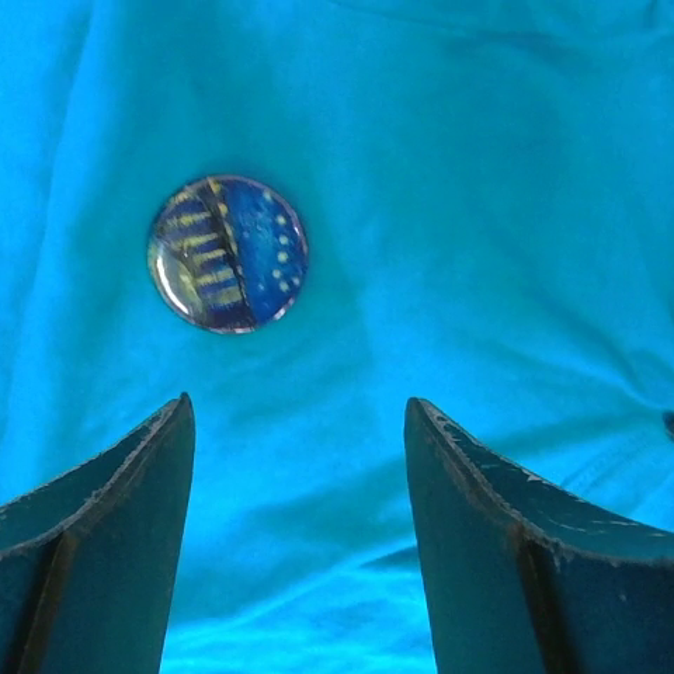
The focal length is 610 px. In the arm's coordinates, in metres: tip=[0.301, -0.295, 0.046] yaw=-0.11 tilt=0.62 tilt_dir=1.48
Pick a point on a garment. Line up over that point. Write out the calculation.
Garment: at (576, 174)
Spot straight below the gripper: (302, 372)
Offset right in the picture: about 0.073 m
Offset up in the picture: about 0.056 m
Picture right, in the arm's axes = (cos(yaw), sin(yaw)) = (cos(-0.11), sin(-0.11)) = (0.994, -0.110)
Picture up, in the arm's axes = (-sin(yaw), cos(yaw)) = (0.110, 0.994)
Move = offset right * picture right + offset up * picture up = 0.073 * (0.994, -0.110) + 0.056 * (0.110, 0.994) = (0.079, 0.048) m
Goal = tip + move = (0.301, -0.295) + (0.079, 0.048) = (0.380, -0.247) m
Distance to move = sqrt(0.079^2 + 0.048^2) = 0.092 m
Lined up already (within 0.02 m)? 0.092 >= 0.02, so no
